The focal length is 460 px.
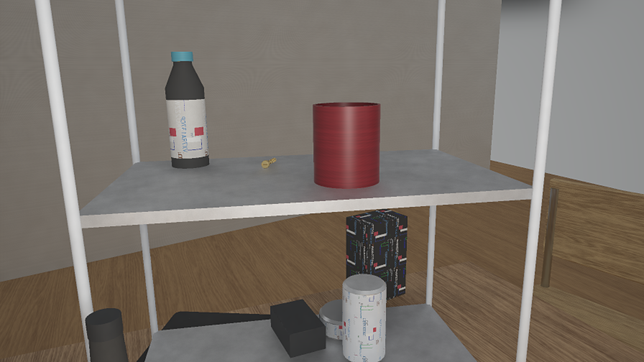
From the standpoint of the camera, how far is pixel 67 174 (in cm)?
43.6

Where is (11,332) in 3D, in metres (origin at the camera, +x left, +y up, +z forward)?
(1.516, -0.738, 2.248)

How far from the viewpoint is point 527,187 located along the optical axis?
21.17 inches

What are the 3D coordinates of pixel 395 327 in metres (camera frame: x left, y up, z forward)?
(-0.127, -0.253, 0.795)

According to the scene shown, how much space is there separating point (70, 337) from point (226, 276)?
899 mm

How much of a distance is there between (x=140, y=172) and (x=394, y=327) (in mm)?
488

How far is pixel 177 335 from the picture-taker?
30.71 inches

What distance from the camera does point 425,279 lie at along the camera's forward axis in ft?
3.300

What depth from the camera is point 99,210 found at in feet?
1.541

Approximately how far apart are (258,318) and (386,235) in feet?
0.936

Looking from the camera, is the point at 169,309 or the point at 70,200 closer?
the point at 70,200

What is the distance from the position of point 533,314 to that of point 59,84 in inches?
33.00

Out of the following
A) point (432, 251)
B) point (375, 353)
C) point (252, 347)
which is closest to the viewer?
point (375, 353)

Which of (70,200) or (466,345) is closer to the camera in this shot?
(70,200)

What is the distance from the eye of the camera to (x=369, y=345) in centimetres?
68.3

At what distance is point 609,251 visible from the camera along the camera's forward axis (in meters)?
1.449

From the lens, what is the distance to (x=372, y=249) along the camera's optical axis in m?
0.869

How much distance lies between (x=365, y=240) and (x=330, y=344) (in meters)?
0.202

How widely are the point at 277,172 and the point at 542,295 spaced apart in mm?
1308

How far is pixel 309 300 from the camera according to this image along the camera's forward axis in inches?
36.26

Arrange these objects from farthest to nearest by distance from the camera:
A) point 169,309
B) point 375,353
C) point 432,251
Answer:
point 169,309, point 432,251, point 375,353

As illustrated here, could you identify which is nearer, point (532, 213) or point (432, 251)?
point (532, 213)

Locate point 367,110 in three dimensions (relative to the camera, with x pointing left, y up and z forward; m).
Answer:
(-0.052, 0.081, 0.527)
